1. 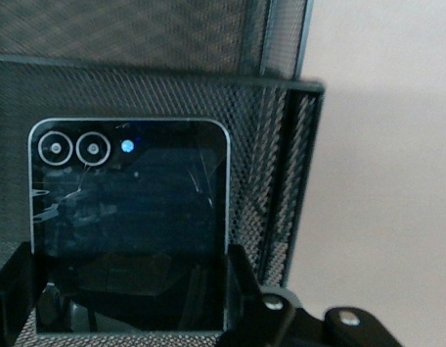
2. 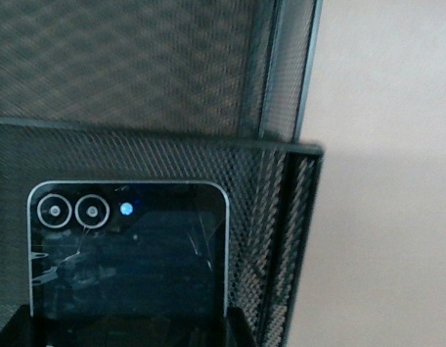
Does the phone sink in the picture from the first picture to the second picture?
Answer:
yes
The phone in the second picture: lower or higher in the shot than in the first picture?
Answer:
lower
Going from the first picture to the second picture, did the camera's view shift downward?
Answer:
no
